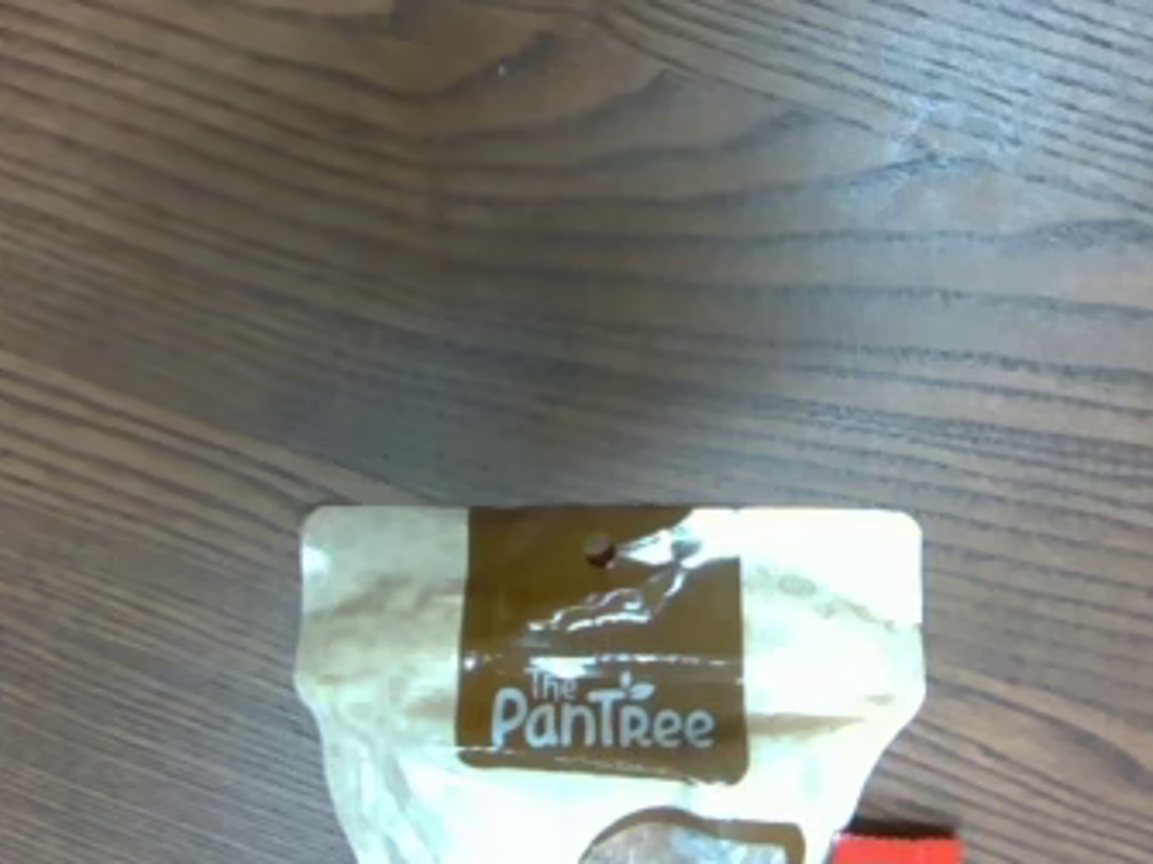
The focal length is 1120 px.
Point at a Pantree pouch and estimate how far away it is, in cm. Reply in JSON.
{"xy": [610, 683], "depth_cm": 27.2}
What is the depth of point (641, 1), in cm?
26.3
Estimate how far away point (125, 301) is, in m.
0.289
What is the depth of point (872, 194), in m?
0.265
